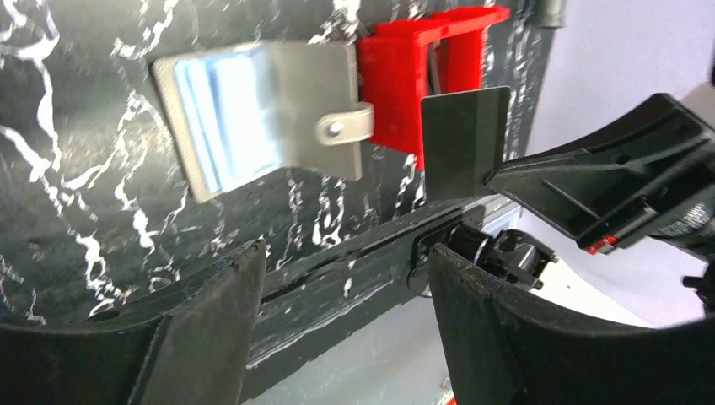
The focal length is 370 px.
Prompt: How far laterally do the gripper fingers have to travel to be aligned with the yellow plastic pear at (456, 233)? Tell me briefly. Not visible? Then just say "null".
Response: null

Prompt: At which pixel can you see any card holder, and how far away, in centimeters? Not visible? Then just say "null".
Response: (254, 118), 27.4 centimeters

Prompt: At which pixel can you see the dark credit card, and how far away, in centimeters? Not visible? Then just say "null".
Response: (465, 139), 23.7 centimeters

